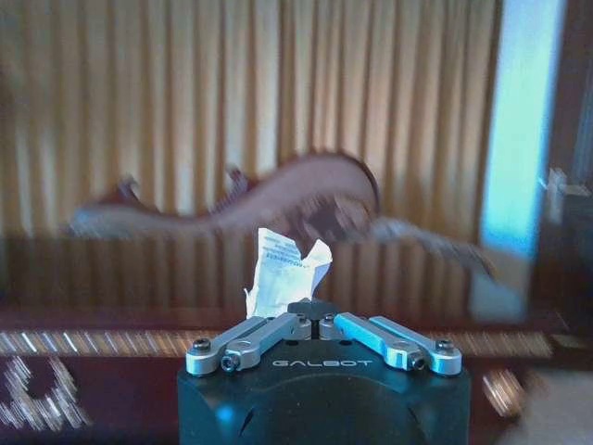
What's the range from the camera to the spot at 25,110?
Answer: 2.3 m.
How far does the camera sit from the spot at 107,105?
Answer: 2.3 m.
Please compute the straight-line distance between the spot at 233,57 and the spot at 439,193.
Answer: 1.7 m.
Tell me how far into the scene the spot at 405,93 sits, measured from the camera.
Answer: 2.5 m.
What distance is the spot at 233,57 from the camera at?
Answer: 2.4 m.
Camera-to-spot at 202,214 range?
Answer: 2.0 m.
